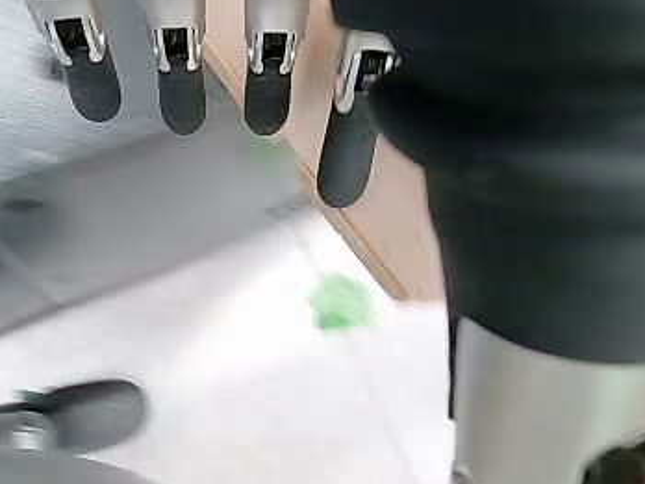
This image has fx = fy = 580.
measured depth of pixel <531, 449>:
3.2 in.
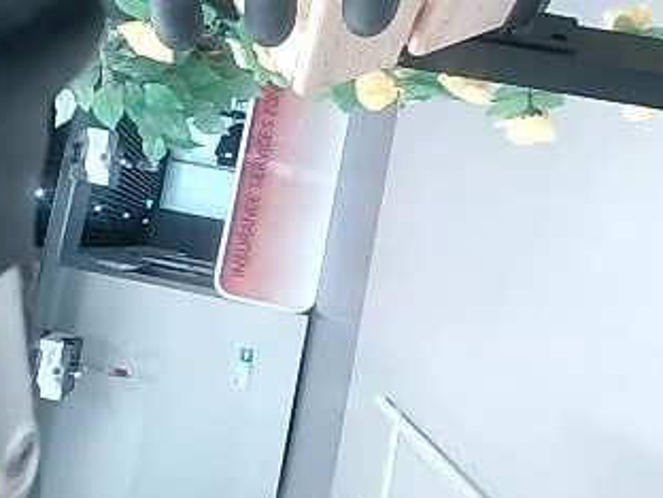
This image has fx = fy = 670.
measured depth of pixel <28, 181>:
2.8 in.
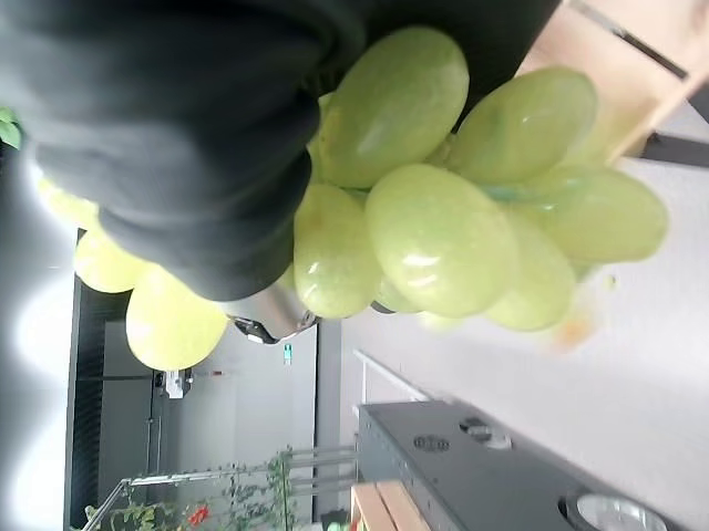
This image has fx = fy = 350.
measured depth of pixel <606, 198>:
3.1 in.
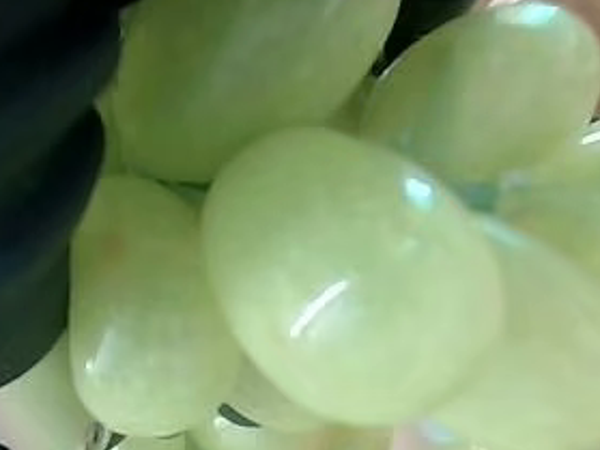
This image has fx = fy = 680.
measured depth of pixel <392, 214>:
2.8 in.
